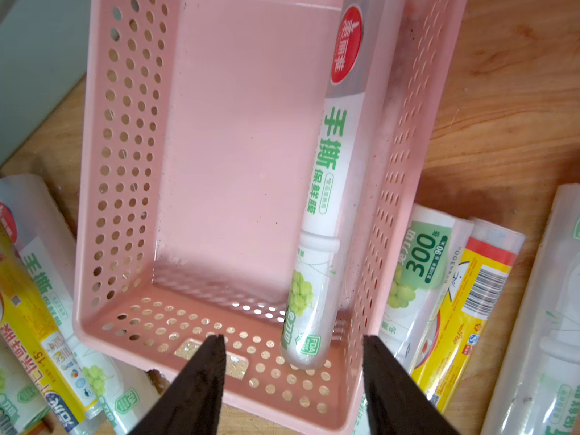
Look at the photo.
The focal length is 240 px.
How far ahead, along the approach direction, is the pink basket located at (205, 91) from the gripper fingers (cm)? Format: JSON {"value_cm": 21.9}
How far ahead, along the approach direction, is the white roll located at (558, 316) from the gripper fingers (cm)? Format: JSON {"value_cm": 7.3}
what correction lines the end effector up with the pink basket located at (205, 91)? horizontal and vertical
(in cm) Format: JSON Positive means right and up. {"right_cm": -10.1, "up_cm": 8.0}
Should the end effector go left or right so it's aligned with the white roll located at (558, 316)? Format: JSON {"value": "right"}
